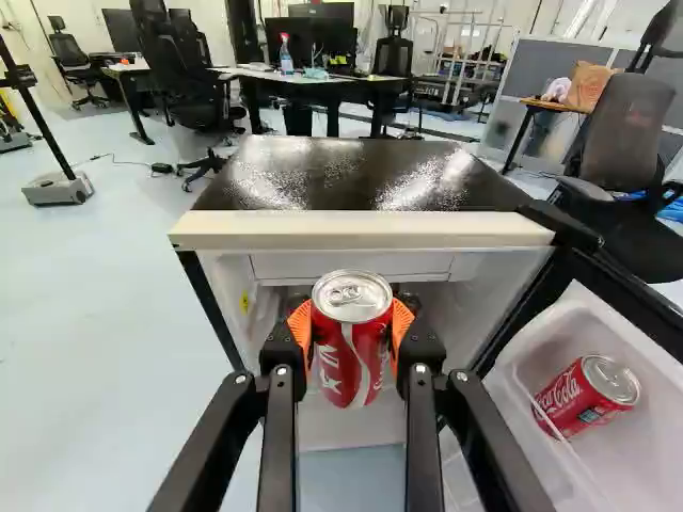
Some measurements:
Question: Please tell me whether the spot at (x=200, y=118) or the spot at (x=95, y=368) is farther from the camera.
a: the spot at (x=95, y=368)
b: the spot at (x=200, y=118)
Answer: b

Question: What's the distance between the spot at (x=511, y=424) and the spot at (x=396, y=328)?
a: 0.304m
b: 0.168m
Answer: a

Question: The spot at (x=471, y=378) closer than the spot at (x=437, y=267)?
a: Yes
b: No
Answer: a

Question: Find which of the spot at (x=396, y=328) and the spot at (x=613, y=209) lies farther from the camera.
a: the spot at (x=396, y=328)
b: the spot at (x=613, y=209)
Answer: b

